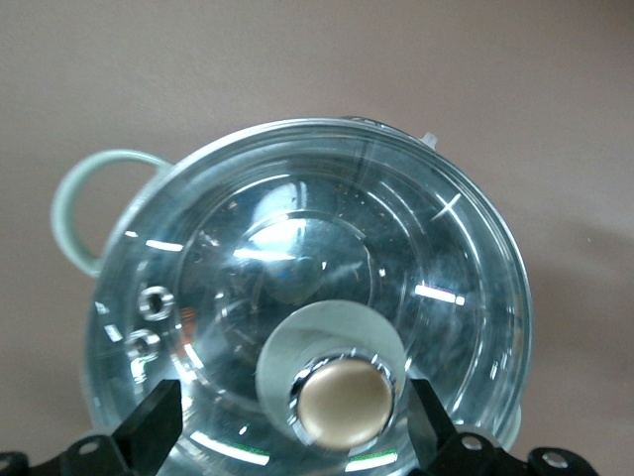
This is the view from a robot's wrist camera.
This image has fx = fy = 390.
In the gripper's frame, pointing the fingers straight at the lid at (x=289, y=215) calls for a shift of 0.8 centimetres left and 7.2 centimetres up.
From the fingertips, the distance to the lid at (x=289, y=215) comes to 10.5 centimetres.
